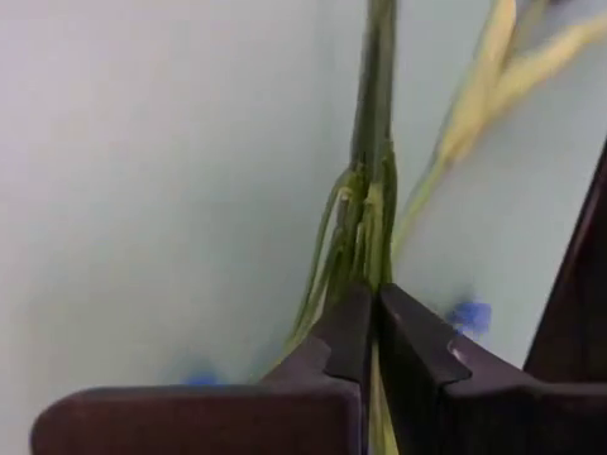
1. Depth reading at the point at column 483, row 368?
Depth: 6.0 cm.
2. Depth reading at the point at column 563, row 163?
Depth: 23.8 cm.
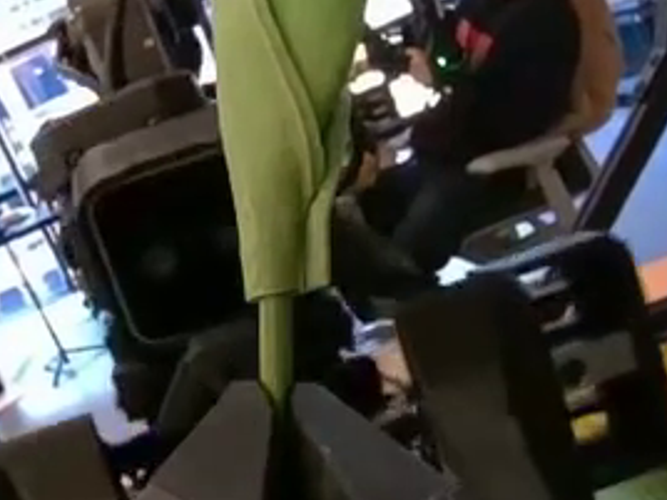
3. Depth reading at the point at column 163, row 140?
Depth: 18.4 cm.
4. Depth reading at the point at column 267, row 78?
Depth: 10.3 cm.
